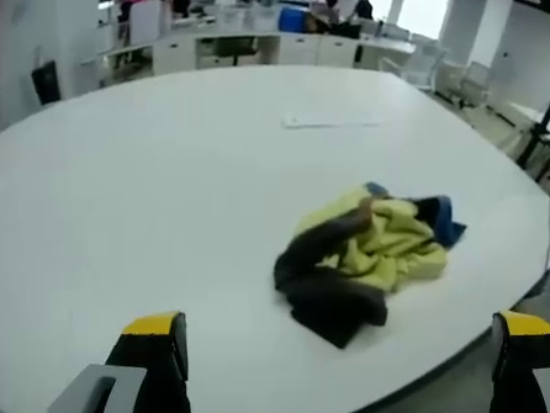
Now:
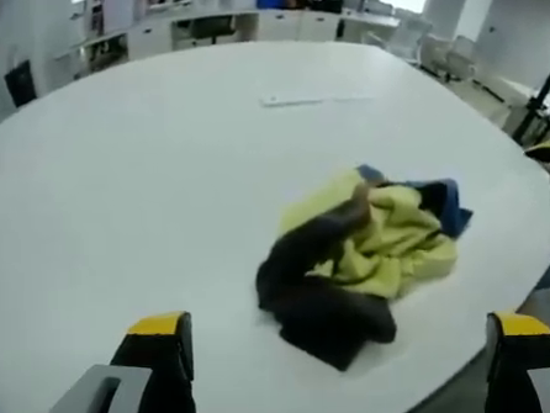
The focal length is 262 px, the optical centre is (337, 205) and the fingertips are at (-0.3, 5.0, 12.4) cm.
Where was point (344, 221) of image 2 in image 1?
[349, 225]
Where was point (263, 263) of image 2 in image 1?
[281, 255]
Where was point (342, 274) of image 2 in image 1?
[345, 268]
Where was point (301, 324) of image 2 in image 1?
[309, 307]
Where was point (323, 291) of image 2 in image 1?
[330, 280]
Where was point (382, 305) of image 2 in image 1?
[379, 296]
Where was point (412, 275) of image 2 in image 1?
[406, 274]
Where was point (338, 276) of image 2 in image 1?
[342, 269]
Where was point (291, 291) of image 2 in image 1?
[303, 278]
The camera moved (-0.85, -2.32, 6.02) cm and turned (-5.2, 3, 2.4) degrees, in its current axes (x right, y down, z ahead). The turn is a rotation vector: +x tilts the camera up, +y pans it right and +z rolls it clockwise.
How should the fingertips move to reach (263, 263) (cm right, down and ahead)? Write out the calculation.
In image 1: (281, 255)
Lens distortion: small
With the camera's turn undone = (281, 255) rotated by (5.2, -3, -2.4) degrees = (269, 234)
Disparity in y = 234 − 263 = -29 px
Pixels from centre = 234 − 205 = 29 px
Depth = (focal length × move down − pixels from centre × move ahead) ÷ disparity = (262 × (-2.32) − 29 × 6.02) ÷ (-29) = (-607.84 − 174.58) ÷ (-29) = -782.42 ÷ (-29) = 27.0 cm
Right of the camera ≈ -8.0 cm
Down from the camera ≈ 6.3 cm
Offset = (right, down, depth) − fingertips = (-8.0, 6.3, 27.0) − (-0.3, 5.0, 12.4) = (-7.7, 1.3, 14.6) cm
Between the fingers? no
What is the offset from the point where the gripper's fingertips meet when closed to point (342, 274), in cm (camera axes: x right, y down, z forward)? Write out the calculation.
In image 1: (345, 268)
Lens distortion: small
With the camera's turn undone = (345, 268) rotated by (5.2, -3, -2.4) degrees = (333, 243)
Disparity in y = 243 − 274 = -31 px
Pixels from centre = 243 − 205 = 38 px
Depth = (focal length × move down − pixels from centre × move ahead) ÷ disparity = (262 × (-2.32) − 38 × 6.02) ÷ (-31) = (-607.84 − 228.76) ÷ (-31) = -836.6 ÷ (-31) = 27.0 cm
Right of the camera ≈ 0.5 cm
Down from the camera ≈ 7.3 cm
Offset = (right, down, depth) − fingertips = (0.5, 7.3, 27.0) − (-0.3, 5.0, 12.4) = (0.8, 2.3, 14.6) cm
Between the fingers? no
